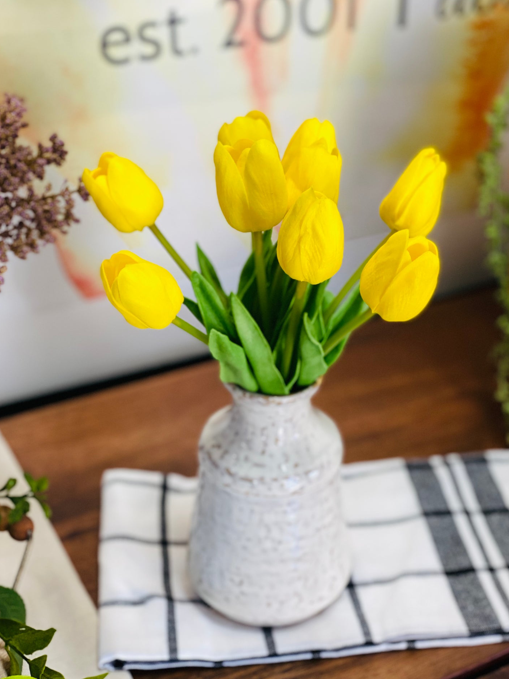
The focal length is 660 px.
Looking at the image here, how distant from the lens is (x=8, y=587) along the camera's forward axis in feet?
1.65

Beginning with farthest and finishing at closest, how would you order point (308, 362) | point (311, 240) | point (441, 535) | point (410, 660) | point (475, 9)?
point (475, 9) > point (441, 535) > point (410, 660) > point (308, 362) > point (311, 240)

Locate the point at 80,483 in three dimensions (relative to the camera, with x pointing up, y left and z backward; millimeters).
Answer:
(-145, 176, -664)

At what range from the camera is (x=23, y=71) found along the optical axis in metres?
0.58

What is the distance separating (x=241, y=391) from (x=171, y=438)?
292 millimetres

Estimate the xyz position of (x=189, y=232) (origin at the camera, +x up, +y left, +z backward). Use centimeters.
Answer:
(12, 7, -73)

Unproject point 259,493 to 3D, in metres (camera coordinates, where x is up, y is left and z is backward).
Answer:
(-0.11, 0.00, -0.47)

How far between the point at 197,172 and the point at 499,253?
0.36m

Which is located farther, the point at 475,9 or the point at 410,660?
the point at 475,9

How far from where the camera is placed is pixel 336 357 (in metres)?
0.46

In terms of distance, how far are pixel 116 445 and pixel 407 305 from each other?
0.44 metres

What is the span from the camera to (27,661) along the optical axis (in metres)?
0.36

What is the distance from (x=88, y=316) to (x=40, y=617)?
0.33m

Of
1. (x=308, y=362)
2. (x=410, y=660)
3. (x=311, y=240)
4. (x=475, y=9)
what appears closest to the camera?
(x=311, y=240)

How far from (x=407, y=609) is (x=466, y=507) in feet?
0.46

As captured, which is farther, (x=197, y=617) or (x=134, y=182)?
(x=197, y=617)

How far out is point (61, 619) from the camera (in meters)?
0.53

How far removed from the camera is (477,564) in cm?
59

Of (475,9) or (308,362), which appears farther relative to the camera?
(475,9)

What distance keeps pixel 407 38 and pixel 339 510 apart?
0.53m

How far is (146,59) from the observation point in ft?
2.07

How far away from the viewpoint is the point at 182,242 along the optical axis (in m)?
0.74

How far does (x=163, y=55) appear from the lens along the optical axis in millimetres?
635
